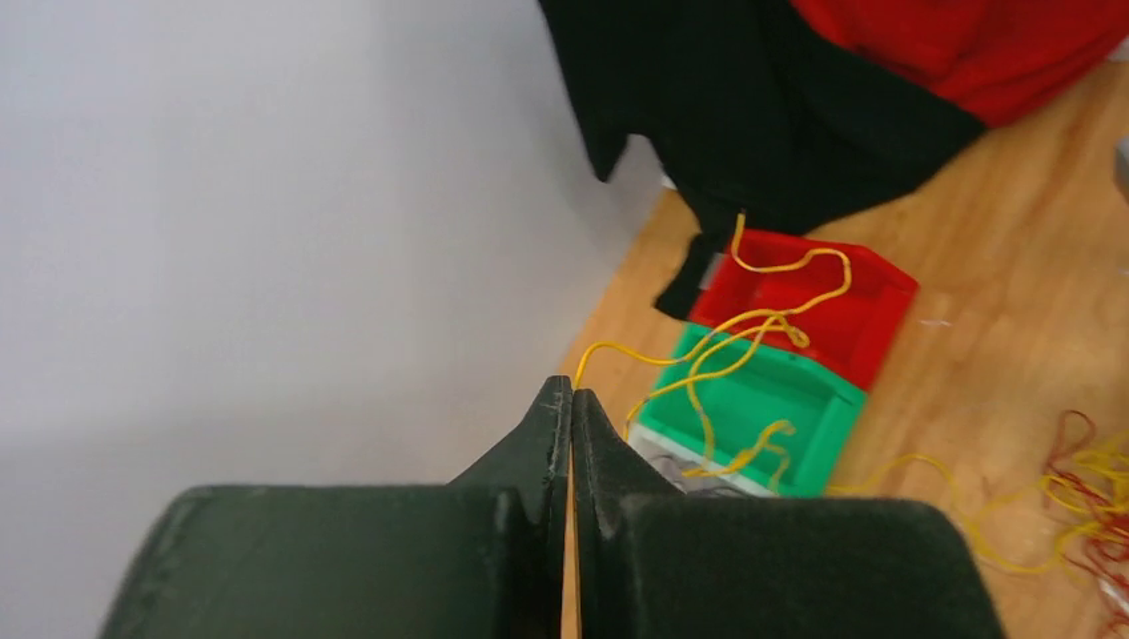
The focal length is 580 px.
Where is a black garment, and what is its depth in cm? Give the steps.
Position in the image: (798, 136)
Edges: (579, 125), (983, 125)
Size in pixels = 983 - 579 = 404 px
Actual size ≈ 40.6 cm
Depth = focal length × actual size / size in pixels = 580 × 40.6 / 404 = 58.3 cm
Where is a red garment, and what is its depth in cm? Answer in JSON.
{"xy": [993, 52], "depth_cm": 57.2}
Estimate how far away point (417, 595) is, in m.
0.031
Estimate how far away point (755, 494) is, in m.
0.499
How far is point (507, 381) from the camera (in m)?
0.758
